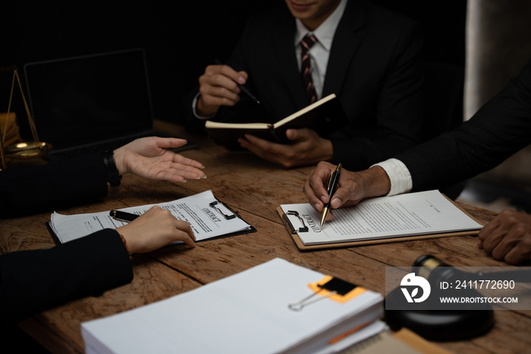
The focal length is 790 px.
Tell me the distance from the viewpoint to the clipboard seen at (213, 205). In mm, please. About 1336 mm.
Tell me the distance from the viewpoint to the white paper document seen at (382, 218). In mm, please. About 1258 mm.
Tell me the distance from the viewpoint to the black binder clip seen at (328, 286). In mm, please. About 972 mm.
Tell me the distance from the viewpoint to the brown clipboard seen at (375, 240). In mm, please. About 1190 mm.
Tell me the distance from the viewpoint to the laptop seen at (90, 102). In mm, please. About 1807 mm.
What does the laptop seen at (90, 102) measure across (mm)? It's about 274 mm across.
